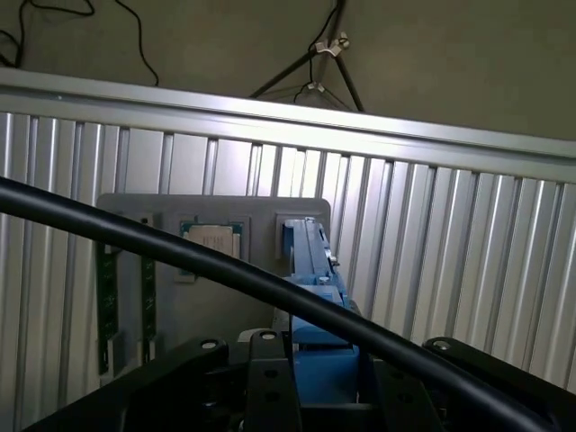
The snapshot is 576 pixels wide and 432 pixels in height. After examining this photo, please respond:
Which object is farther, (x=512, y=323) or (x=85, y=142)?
(x=512, y=323)

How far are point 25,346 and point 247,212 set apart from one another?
9.56 inches

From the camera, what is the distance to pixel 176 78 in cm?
114.7

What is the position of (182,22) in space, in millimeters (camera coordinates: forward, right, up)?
(1147, -345, 647)

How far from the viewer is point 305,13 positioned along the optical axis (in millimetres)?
1156

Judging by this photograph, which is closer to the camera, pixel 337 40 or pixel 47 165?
pixel 47 165

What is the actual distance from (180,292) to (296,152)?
0.532ft

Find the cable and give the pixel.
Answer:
(180, 257)

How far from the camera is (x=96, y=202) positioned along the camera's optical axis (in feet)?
0.998

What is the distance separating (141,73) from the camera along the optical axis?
1144mm

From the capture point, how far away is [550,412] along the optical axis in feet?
0.252

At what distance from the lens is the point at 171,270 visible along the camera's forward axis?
0.309 meters

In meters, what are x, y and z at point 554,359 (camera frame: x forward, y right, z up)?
(0.336, 0.256, -0.134)

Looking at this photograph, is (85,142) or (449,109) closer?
(85,142)

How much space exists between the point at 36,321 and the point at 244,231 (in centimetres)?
21.3

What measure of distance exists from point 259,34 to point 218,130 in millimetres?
994

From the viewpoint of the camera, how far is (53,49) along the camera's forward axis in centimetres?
113.3

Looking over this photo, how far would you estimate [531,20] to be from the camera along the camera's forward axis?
1178 mm
